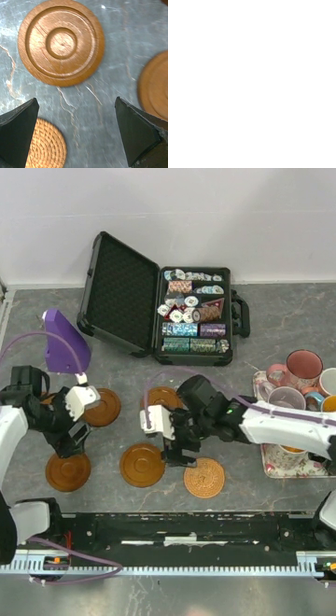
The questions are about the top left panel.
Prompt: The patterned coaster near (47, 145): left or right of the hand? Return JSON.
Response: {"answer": "left"}

